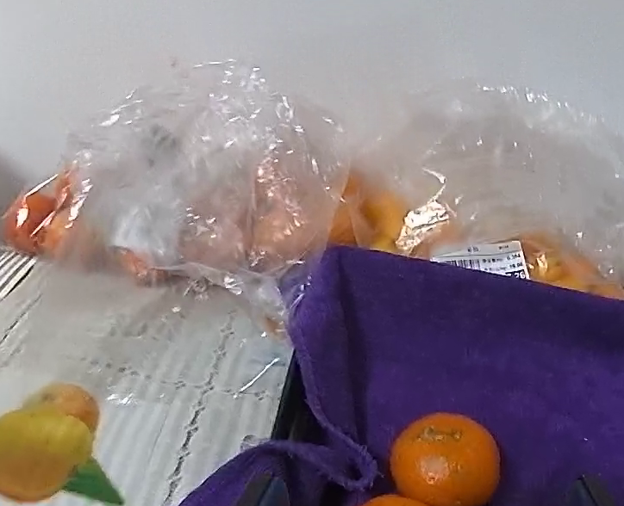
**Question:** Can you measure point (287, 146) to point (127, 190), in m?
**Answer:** 0.096 meters

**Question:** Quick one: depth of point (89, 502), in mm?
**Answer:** 180 millimeters

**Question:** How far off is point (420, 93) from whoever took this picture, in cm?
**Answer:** 35.0 centimeters

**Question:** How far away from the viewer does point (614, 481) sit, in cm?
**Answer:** 19.4 centimeters

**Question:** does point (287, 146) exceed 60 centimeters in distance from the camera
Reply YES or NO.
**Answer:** NO

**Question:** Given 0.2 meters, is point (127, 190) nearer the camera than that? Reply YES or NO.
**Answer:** NO

